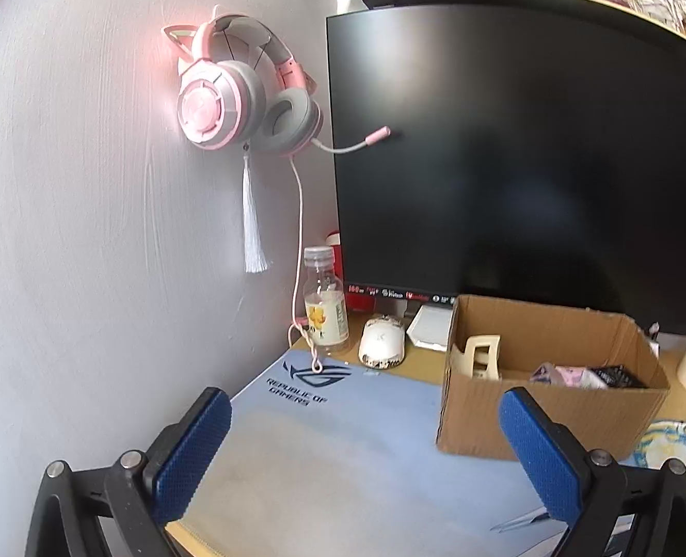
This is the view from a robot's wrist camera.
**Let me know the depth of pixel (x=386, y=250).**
384 mm.

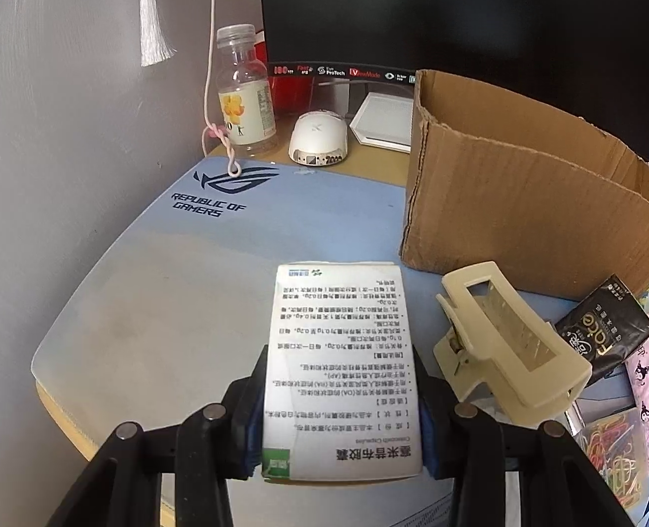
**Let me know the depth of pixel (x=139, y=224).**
250 mm.

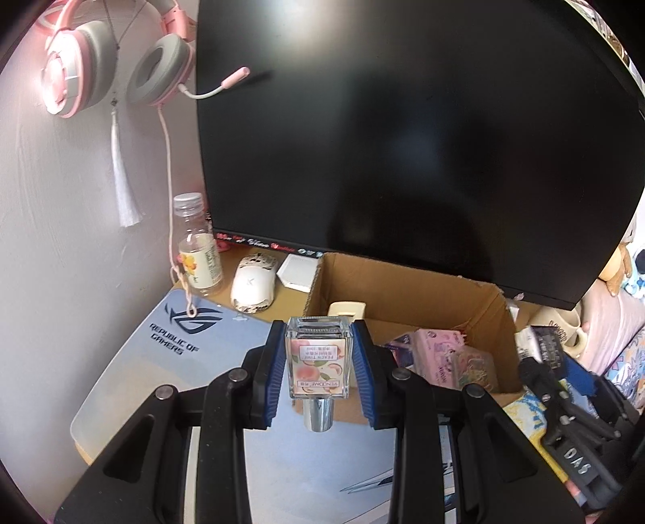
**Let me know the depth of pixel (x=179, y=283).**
363 mm.

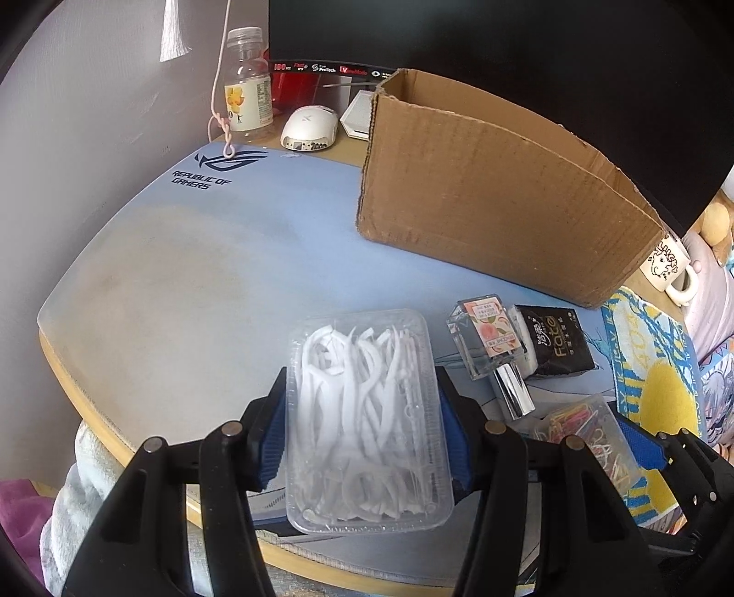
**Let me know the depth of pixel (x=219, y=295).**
159 mm.

